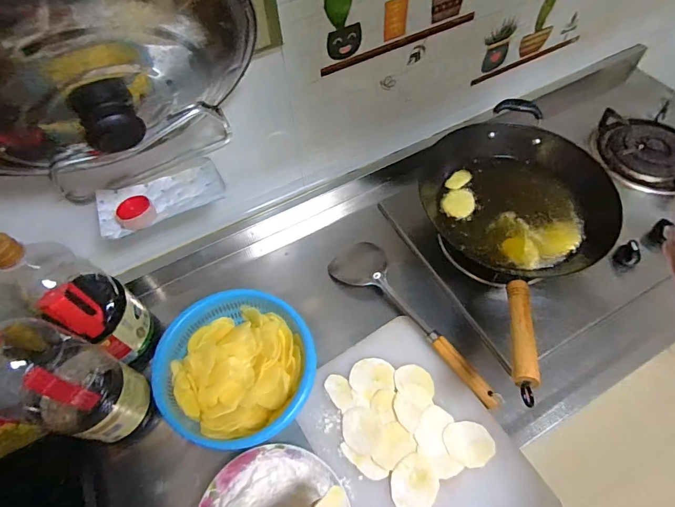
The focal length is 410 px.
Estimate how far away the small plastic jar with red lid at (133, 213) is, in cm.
52.2
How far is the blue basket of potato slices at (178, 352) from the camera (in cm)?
59.5
